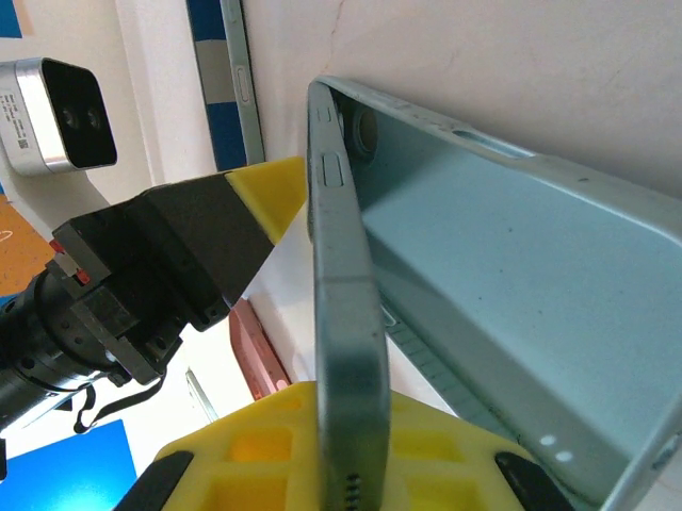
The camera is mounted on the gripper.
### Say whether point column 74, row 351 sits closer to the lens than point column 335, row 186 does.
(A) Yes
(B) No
(B) No

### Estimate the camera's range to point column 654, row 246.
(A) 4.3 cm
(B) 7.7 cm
(B) 7.7 cm

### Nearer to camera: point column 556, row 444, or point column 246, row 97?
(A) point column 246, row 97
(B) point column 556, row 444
(B) point column 556, row 444

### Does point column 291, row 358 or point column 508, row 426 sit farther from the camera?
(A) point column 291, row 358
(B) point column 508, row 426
(A) point column 291, row 358

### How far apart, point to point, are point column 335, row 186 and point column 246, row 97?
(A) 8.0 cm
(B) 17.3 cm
(B) 17.3 cm

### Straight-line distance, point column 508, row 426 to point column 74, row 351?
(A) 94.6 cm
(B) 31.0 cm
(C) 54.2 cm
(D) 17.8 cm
(D) 17.8 cm

